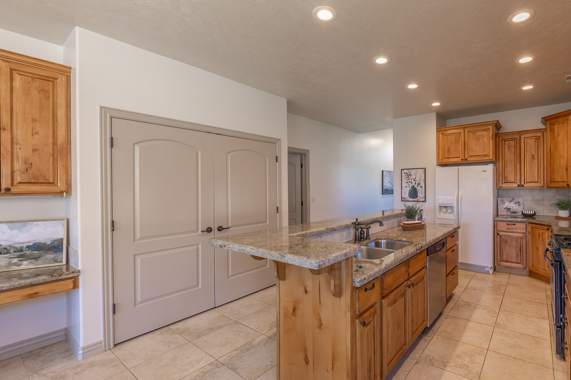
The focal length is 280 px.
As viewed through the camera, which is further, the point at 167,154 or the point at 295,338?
the point at 167,154

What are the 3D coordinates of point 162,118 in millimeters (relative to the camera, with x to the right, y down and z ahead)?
(-1107, -712, 3198)

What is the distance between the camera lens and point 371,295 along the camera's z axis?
65.6 inches

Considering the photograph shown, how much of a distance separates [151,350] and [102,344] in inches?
16.0

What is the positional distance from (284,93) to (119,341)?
320cm

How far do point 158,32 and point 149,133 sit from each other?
36.1 inches

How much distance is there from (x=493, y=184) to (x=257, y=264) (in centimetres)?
365

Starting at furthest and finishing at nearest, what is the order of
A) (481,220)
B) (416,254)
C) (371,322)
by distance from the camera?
(481,220) > (416,254) > (371,322)

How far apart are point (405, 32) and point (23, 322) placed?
13.5ft

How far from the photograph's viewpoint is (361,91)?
3682mm

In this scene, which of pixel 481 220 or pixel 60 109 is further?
pixel 481 220

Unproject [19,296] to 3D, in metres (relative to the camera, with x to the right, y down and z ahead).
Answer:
(-1.83, 0.78, 2.64)

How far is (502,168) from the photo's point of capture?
13.0 ft

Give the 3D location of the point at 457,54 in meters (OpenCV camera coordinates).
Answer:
(1.72, -1.34, 2.45)

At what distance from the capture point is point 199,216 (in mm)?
3438

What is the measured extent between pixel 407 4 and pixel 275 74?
1.77 meters

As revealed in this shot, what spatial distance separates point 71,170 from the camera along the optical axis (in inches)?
116

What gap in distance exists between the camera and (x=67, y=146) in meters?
2.90

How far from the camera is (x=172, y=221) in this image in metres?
3.28

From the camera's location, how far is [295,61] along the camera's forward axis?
2983 mm

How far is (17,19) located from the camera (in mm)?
2822

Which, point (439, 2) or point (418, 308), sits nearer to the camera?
point (439, 2)

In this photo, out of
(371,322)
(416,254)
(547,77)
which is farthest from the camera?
(547,77)
